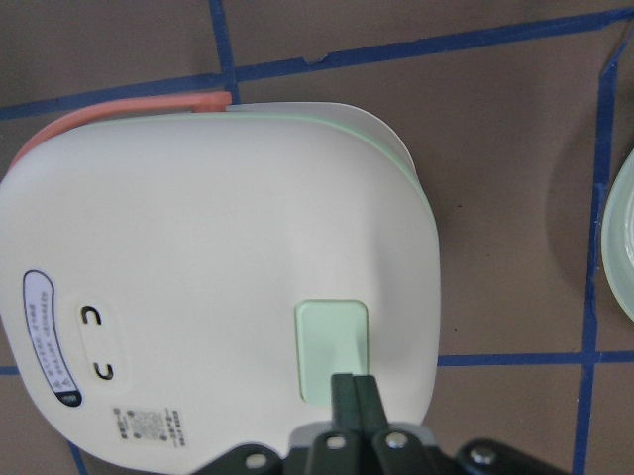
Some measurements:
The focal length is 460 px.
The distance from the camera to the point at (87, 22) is 12.6 in.
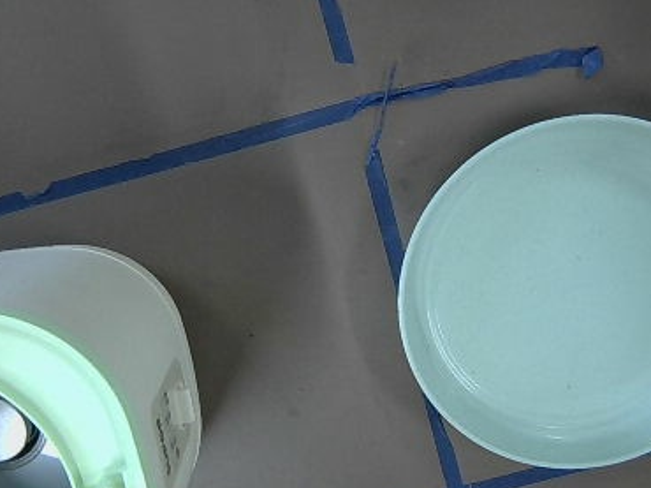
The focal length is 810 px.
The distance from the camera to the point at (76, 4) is 17.1 in.
